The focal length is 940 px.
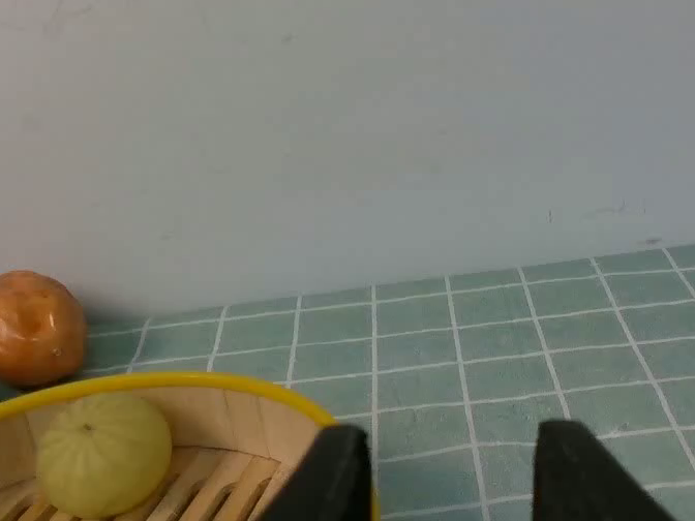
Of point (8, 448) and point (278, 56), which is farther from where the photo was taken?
point (278, 56)

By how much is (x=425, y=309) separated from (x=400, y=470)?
0.15 meters

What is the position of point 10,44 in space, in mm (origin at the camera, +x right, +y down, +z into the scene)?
(-186, -120, 536)

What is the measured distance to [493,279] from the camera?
1.901 feet

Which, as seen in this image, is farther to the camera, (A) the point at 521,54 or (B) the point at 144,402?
(A) the point at 521,54

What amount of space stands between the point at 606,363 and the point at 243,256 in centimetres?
23.4

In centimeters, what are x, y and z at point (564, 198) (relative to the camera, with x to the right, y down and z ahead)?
(13.3, -3.8, 56.9)

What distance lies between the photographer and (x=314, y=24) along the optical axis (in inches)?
20.69

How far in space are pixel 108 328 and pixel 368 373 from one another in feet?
0.61

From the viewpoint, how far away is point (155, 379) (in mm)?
445

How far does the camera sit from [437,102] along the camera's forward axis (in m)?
0.54

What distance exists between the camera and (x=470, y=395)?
0.47m

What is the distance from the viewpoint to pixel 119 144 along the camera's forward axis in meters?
0.56

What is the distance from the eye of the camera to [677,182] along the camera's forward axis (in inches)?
22.18

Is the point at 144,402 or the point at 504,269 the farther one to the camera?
the point at 504,269

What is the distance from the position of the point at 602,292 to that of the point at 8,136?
356mm

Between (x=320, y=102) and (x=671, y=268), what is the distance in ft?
0.77

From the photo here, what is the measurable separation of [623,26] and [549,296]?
0.529 feet

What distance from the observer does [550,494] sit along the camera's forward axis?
3.98 inches

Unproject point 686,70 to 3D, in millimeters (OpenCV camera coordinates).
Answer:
(197, -111, 533)

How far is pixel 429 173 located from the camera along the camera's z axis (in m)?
0.56
